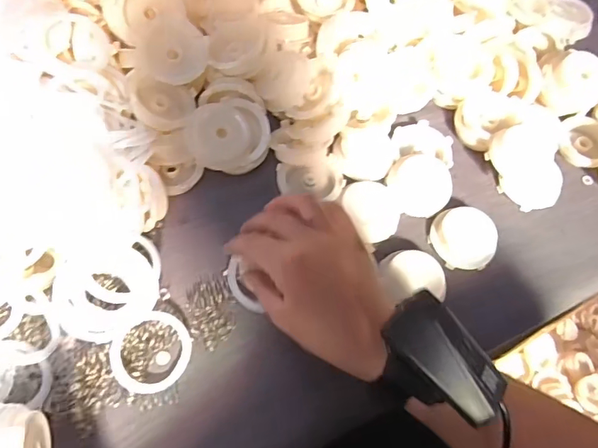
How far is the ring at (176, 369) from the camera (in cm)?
32.7
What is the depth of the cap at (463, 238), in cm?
38.8
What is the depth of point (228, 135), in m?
0.378
